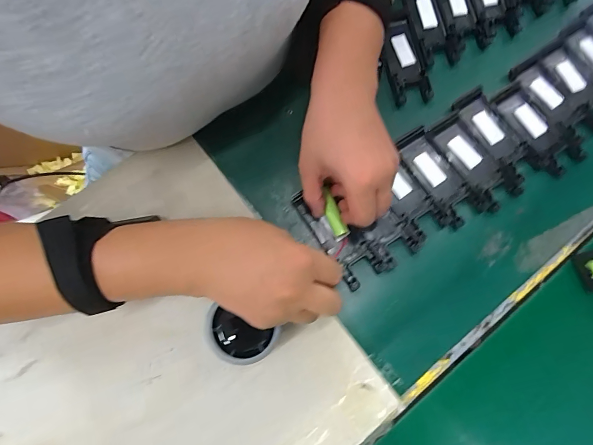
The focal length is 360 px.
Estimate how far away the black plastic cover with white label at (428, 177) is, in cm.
35.7
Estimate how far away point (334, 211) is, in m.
0.337
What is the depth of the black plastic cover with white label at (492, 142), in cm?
36.5
